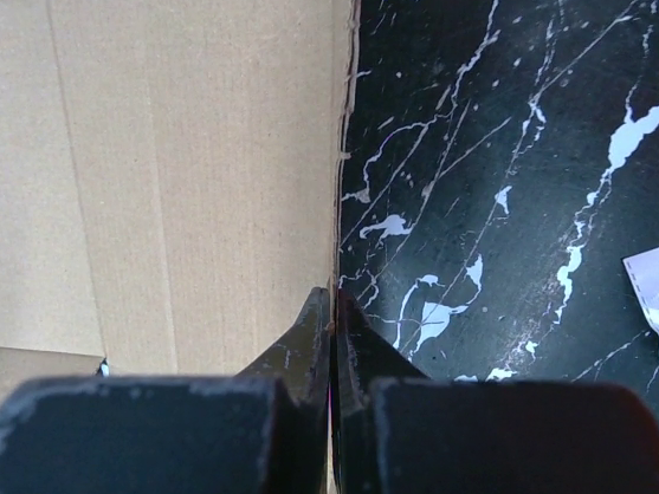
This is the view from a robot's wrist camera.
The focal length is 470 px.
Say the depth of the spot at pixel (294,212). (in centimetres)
15.9 cm
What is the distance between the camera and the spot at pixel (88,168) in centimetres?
18.2 cm
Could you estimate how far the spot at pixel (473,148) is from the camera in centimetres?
18.5 cm
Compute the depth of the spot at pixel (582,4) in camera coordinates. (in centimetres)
16.4 cm
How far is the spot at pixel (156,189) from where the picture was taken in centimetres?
17.4 cm
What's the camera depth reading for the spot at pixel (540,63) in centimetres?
17.2 cm
